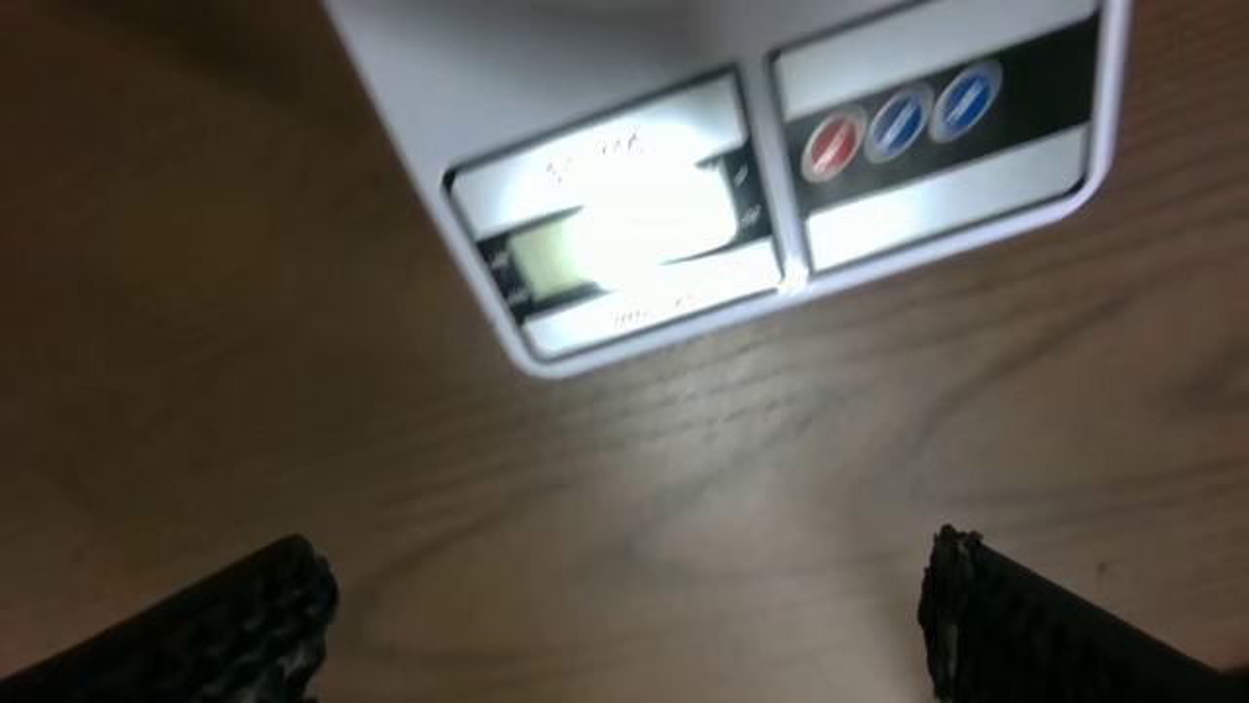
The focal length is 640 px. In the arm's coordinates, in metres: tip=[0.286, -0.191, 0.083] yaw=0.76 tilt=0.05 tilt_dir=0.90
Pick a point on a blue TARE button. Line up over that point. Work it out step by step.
Blue TARE button: pixel (965, 104)
Where the gripper would land: (612, 348)
Gap right in the picture: about 0.077 m
Gap up in the picture: about 0.062 m
Picture right, in the arm's axes = (cos(yaw), sin(yaw)) = (cos(0.76), sin(0.76)) = (0.725, 0.689)
Picture up, in the arm's axes = (-sin(yaw), cos(yaw)) = (-0.689, 0.725)
Move = gap right * picture right + gap up * picture up = 0.077 * (0.725, 0.689) + 0.062 * (-0.689, 0.725) = (0.013, 0.098) m
Target = tip + move = (0.286, -0.191) + (0.013, 0.098) = (0.299, -0.093) m
Length of the move = sqrt(0.013^2 + 0.098^2) = 0.099 m
Already lined up (within 0.02 m)? 0.099 >= 0.02, so no
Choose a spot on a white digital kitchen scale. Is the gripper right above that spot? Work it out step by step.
White digital kitchen scale: pixel (691, 159)
Where the gripper would land: (612, 348)
Gap right in the picture: about 0.018 m
Gap up in the picture: about 0.049 m
Picture right, in the arm's axes = (cos(yaw), sin(yaw)) = (cos(0.76), sin(0.76)) = (0.725, 0.689)
Picture up, in the arm's axes = (-sin(yaw), cos(yaw)) = (-0.689, 0.725)
Move = gap right * picture right + gap up * picture up = 0.018 * (0.725, 0.689) + 0.049 * (-0.689, 0.725) = (-0.021, 0.048) m
Target = tip + move = (0.286, -0.191) + (-0.021, 0.048) = (0.265, -0.143) m
Length of the move = sqrt((-0.021)^2 + 0.048^2) = 0.052 m
Lined up (within 0.02 m)? 0.052 >= 0.02, so no
